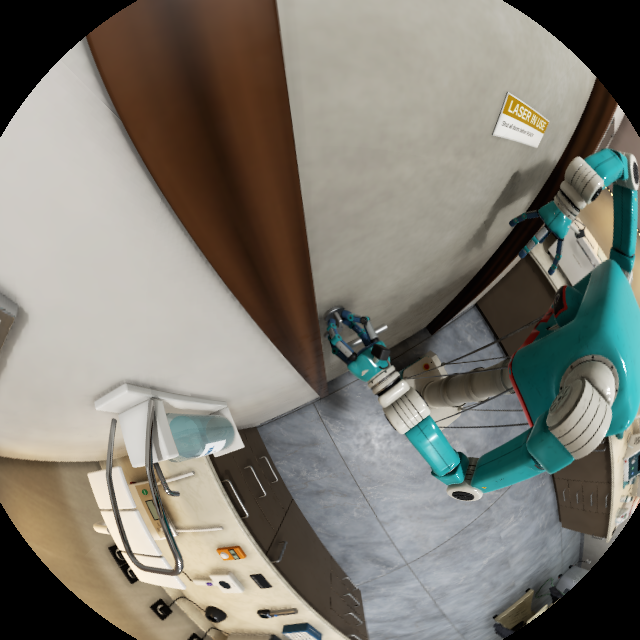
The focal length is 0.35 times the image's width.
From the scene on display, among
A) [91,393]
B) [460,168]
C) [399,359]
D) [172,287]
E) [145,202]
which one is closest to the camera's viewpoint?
[145,202]

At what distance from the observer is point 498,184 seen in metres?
0.287

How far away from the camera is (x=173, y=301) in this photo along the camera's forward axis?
0.401 ft

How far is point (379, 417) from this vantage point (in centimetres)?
135.9

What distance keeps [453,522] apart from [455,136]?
2113mm

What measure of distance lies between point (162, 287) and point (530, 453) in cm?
48.4

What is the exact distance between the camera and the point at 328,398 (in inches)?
56.27

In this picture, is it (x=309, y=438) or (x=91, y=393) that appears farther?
(x=309, y=438)

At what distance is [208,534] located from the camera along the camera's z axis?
17.27 inches

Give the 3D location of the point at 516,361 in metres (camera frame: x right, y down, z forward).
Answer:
(0.421, 0.089, 0.338)

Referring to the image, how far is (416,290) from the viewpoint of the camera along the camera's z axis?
61.5cm

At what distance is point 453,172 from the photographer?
0.734 feet

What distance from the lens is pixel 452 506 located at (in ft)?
3.354

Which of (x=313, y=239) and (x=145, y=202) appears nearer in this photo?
(x=145, y=202)

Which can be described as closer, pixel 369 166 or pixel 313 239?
pixel 369 166

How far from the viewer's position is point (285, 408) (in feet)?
3.497

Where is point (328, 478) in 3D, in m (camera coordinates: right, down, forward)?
(0.056, 1.050, 1.211)

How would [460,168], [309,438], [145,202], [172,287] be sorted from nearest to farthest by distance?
[145,202], [172,287], [460,168], [309,438]

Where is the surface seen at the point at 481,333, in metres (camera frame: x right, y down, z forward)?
(1.371, 0.115, 1.536)

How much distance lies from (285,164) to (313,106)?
97 millimetres

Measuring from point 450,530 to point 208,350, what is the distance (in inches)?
81.37

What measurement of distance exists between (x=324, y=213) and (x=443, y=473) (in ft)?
1.690

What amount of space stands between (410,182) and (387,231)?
8.5 cm
